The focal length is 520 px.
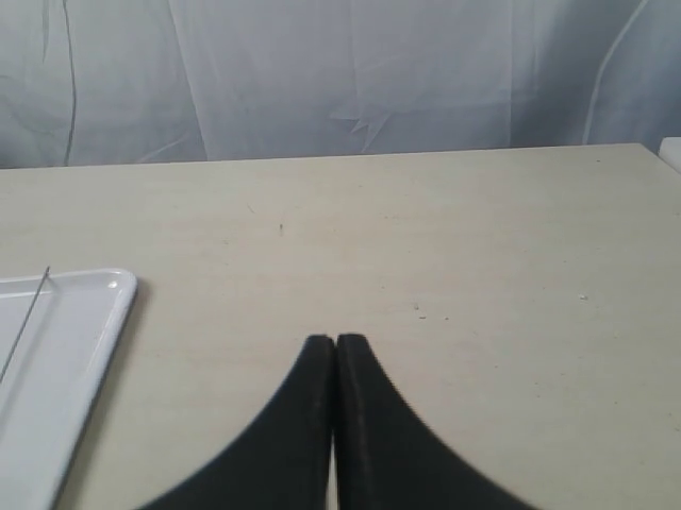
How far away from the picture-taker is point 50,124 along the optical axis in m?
0.804

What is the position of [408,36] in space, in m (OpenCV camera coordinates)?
(0.093, -0.263, 0.705)

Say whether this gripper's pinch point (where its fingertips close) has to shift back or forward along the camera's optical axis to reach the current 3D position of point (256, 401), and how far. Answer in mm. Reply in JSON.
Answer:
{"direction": "forward", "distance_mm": 224}

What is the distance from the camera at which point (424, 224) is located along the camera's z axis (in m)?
0.522

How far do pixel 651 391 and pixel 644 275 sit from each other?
13.1 centimetres

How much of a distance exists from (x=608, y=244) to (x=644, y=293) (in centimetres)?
7.0

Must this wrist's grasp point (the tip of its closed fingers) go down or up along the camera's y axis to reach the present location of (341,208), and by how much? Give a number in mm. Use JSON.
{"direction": "up", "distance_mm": 57}

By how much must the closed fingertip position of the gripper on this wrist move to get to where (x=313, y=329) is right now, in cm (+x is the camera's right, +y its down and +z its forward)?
(-1.9, 4.3, 28.0)

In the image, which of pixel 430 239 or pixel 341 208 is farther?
pixel 341 208

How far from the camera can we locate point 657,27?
69.7 centimetres

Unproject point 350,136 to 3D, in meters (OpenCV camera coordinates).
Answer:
(0.018, -0.145, 0.790)

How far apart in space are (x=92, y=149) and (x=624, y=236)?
29.26 inches

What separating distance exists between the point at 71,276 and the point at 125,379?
0.144 metres

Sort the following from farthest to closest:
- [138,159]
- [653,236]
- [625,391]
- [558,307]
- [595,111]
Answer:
[138,159] → [595,111] → [653,236] → [558,307] → [625,391]

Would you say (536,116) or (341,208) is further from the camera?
(536,116)

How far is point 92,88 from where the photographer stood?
0.764 metres

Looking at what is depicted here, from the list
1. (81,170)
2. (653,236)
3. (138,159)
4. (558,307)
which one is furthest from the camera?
(138,159)

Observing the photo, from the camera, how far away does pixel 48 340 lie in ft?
1.324

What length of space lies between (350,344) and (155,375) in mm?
299

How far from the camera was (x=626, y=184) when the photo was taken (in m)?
0.571

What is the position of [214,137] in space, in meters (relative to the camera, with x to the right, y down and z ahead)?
(-0.189, -0.145, 0.799)

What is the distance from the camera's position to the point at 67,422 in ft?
1.090

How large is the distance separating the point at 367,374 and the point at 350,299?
0.334 metres

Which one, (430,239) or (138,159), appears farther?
(138,159)

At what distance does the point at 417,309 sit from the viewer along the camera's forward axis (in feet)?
1.353

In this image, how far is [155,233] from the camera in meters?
0.537

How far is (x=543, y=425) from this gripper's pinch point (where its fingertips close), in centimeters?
24.7
